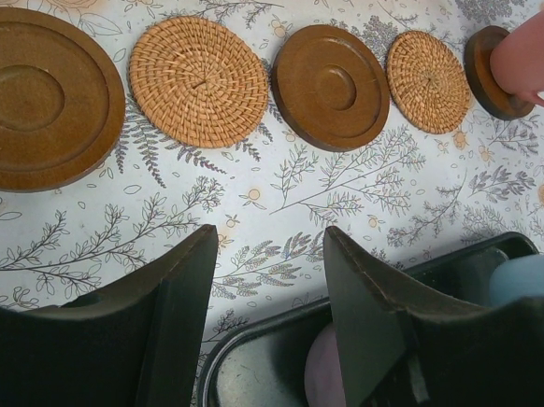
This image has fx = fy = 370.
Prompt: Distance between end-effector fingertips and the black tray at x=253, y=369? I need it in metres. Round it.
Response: 0.14 metres

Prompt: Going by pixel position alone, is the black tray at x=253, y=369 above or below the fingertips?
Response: below

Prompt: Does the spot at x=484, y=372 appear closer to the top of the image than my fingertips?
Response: no

